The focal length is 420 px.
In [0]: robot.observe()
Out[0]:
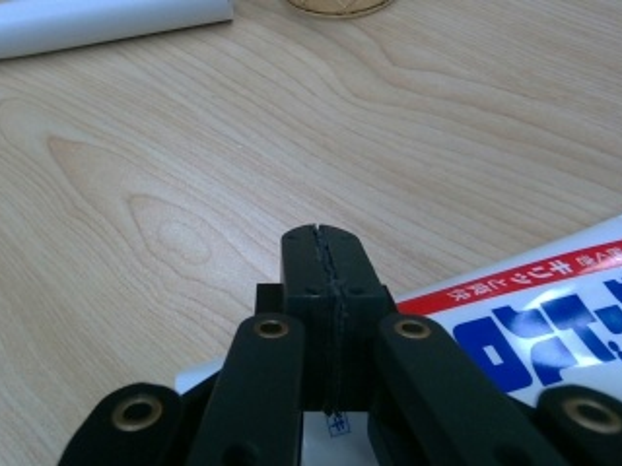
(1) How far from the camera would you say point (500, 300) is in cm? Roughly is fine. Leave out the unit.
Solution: 11
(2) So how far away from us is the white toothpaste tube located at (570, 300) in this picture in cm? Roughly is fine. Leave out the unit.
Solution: 11
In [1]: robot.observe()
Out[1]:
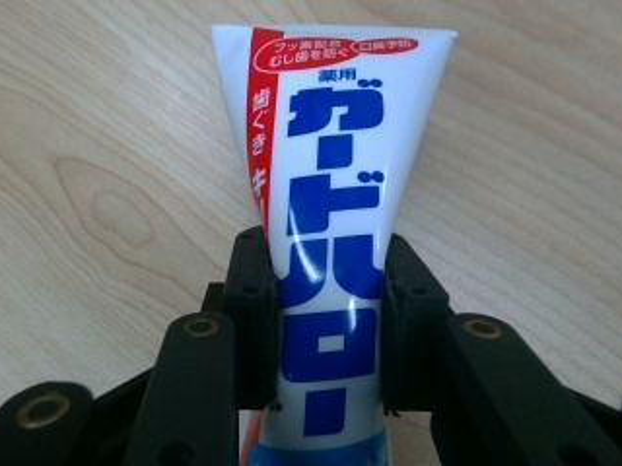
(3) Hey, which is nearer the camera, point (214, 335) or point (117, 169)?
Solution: point (214, 335)
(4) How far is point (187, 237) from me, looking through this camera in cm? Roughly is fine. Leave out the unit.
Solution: 13
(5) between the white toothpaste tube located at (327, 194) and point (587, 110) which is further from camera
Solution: point (587, 110)
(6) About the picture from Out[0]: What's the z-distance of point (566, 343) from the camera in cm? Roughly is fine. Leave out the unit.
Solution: 11
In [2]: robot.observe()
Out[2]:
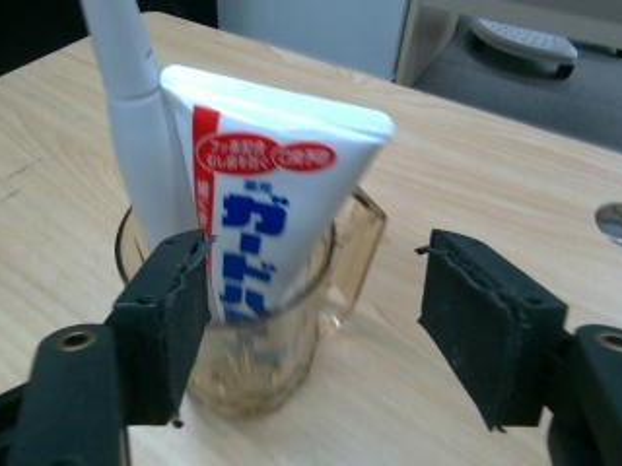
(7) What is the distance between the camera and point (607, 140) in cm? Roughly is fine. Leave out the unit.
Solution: 132
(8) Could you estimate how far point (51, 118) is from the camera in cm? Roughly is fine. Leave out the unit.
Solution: 36
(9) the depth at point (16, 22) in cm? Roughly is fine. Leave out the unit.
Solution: 97
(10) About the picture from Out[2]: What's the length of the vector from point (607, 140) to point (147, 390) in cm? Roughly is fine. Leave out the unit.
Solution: 158
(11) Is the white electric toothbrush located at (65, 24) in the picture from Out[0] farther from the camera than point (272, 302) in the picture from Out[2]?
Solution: yes
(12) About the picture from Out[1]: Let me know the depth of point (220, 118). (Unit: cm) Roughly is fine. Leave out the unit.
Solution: 14
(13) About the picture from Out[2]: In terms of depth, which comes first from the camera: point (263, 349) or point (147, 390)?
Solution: point (147, 390)
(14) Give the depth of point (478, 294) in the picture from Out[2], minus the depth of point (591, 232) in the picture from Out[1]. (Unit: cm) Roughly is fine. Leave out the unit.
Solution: -6
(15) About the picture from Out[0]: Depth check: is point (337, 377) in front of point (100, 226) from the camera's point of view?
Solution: yes
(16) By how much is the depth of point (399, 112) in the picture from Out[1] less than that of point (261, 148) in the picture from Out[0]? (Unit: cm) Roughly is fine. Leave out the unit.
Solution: 8
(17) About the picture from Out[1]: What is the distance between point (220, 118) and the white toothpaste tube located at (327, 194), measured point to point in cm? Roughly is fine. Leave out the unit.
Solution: 7
